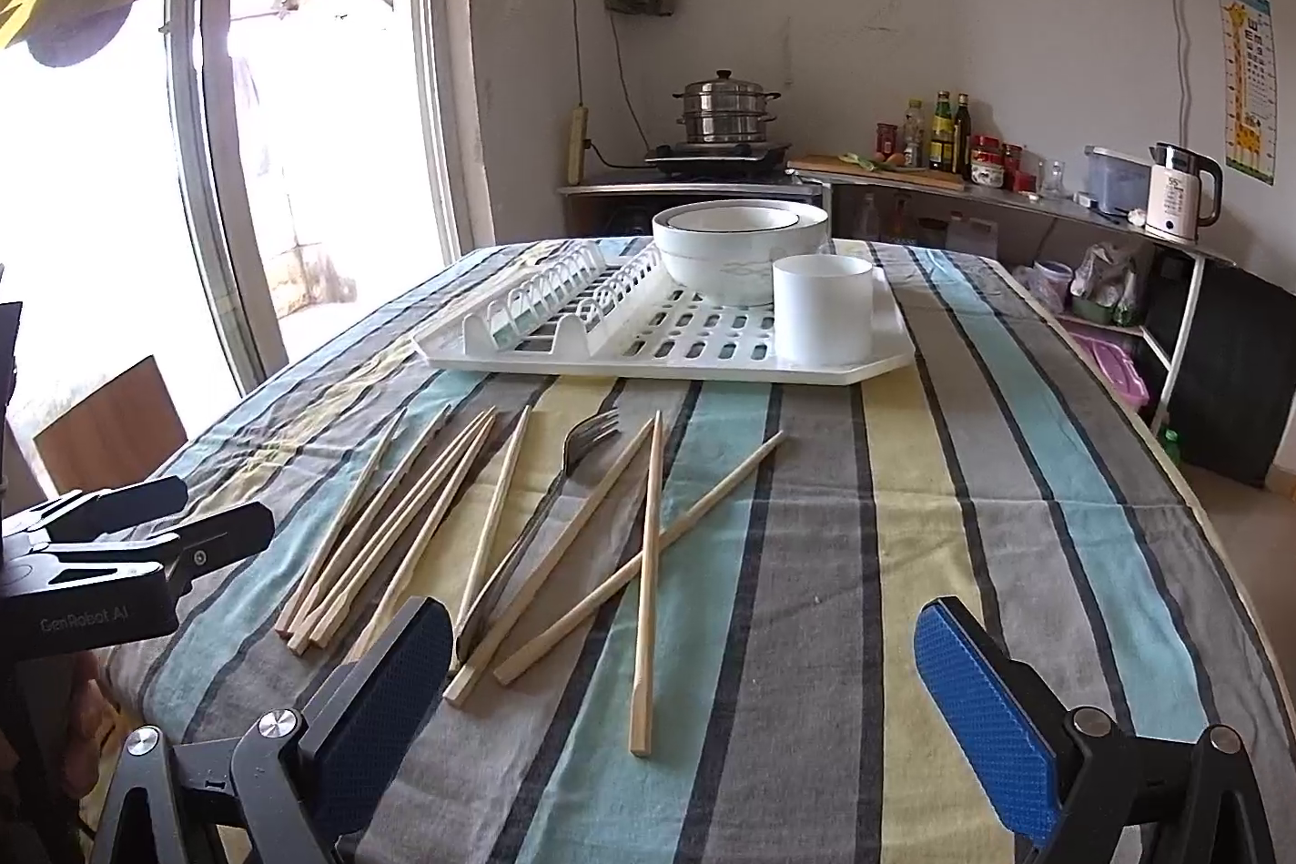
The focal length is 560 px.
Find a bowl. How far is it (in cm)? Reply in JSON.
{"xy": [720, 247], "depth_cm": 41.1}
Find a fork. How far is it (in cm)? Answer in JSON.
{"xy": [599, 428], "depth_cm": 32.5}
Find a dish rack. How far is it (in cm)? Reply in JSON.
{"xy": [639, 333], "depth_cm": 42.8}
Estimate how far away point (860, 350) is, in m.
0.349
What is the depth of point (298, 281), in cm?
296.4
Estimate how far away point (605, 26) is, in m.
1.390
